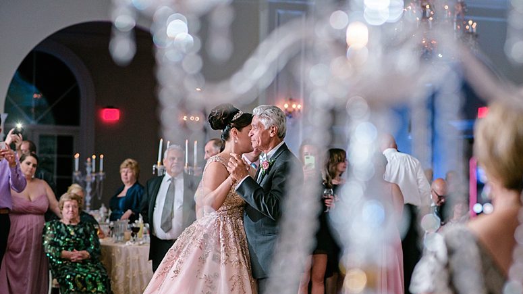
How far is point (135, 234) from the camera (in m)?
13.857
